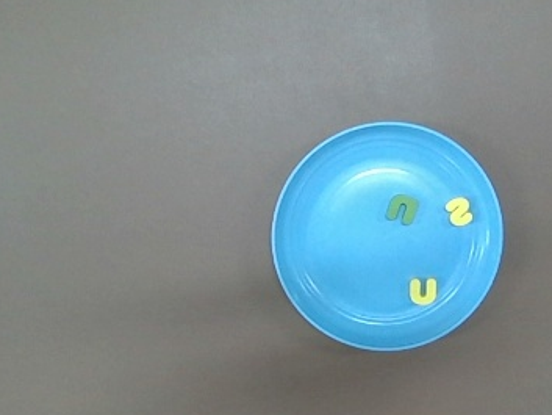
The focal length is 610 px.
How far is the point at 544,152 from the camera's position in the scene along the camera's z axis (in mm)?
515

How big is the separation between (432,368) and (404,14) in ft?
1.027

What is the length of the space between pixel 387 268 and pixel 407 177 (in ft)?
0.268

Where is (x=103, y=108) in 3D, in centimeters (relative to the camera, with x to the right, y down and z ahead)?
(-14.5, -8.2, 54.5)

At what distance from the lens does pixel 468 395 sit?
0.540m

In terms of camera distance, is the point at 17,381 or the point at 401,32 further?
the point at 17,381

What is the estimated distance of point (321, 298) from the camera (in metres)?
0.533

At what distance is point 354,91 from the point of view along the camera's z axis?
52.5 cm

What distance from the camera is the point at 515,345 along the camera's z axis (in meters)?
0.532

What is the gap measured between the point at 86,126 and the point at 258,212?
0.164 metres

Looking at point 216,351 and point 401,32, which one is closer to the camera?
point 401,32

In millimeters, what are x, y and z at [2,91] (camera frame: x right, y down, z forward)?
(-230, -96, 552)

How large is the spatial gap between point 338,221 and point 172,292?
16.3 cm

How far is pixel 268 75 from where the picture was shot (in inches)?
20.89

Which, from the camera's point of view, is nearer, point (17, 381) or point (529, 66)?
point (529, 66)

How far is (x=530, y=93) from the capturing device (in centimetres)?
51.2

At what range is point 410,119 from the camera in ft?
1.717

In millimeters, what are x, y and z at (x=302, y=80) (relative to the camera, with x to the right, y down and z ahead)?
(24, -106, 528)

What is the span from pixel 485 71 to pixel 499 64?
0.013 meters

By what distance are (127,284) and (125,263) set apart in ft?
0.061

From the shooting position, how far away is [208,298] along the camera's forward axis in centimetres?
55.3
